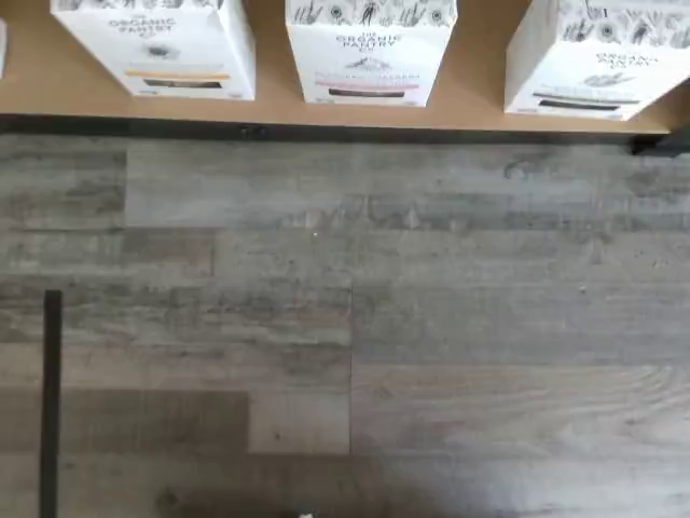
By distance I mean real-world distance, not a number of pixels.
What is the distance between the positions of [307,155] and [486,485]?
39.8 centimetres

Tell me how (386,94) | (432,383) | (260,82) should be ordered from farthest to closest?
(432,383) > (260,82) > (386,94)

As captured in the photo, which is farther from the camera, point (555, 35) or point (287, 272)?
point (287, 272)

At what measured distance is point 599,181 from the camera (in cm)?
71.1

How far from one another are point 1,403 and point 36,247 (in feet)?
0.55

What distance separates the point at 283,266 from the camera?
2.299 feet

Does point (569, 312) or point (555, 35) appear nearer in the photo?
point (555, 35)

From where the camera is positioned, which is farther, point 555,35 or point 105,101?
point 105,101

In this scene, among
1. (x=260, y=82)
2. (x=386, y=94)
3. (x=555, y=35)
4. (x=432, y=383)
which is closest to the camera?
(x=555, y=35)

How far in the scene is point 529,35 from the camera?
0.54 meters

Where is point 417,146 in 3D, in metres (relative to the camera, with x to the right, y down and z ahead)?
(0.070, -0.137, 0.716)

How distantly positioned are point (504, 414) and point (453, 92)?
13.23 inches

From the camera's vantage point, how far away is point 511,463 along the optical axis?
26.89 inches

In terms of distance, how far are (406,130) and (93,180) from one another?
13.55 inches

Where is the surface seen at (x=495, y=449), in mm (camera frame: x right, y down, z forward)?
(148, 187, 684)

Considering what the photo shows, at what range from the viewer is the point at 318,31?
0.47 metres

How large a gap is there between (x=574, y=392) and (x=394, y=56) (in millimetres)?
399

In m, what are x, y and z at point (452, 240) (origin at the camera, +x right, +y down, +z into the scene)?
(0.106, -0.033, 0.704)

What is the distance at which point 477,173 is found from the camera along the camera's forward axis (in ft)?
2.33

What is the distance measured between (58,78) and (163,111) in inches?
4.20

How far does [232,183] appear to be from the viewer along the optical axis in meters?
0.71

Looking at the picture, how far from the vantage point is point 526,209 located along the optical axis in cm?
70.8

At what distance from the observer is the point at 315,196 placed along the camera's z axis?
27.88 inches
